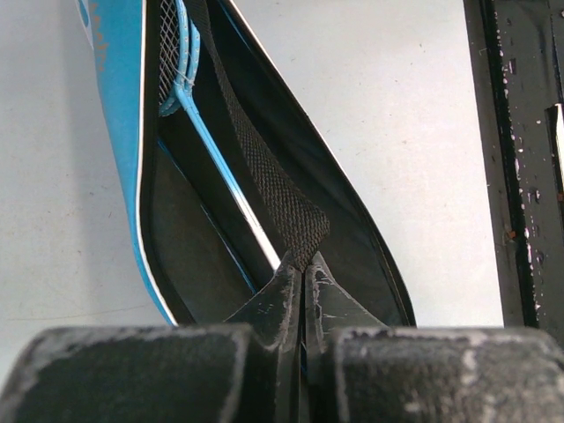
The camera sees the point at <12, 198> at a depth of 518 mm.
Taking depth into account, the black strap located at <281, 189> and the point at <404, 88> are 355 mm apart.
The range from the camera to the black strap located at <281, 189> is 150 mm.
